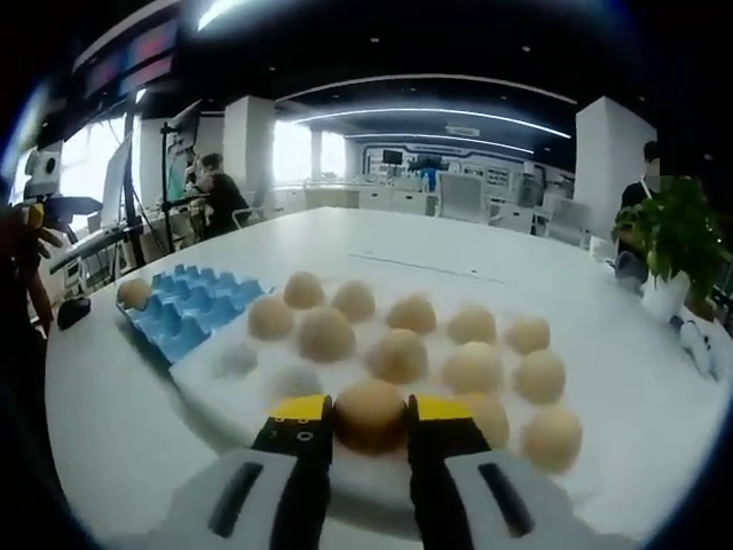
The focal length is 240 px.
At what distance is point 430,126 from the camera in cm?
518.3

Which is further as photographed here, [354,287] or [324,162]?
[324,162]

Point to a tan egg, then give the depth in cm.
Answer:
(368, 413), 9.5 cm

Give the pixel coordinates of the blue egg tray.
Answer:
(184,311)

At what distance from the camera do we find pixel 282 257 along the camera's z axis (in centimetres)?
43.5

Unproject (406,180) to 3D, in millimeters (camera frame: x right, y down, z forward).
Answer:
(416, -1185, 2585)

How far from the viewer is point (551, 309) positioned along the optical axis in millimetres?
277

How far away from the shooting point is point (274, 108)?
11.368 feet

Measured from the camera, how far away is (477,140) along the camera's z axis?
544.9 cm

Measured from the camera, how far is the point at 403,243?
542 millimetres

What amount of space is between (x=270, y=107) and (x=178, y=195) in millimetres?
3498

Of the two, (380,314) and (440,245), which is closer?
(380,314)

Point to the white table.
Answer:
[481, 258]

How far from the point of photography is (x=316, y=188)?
3.012 metres

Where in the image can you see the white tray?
[230, 394]

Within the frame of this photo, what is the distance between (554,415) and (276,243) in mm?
568

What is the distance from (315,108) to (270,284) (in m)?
5.496

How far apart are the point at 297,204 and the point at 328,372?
323.2 centimetres

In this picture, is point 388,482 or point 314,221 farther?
point 314,221

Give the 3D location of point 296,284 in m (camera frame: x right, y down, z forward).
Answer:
(-0.070, 0.001, 0.222)

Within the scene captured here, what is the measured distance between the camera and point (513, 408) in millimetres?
112
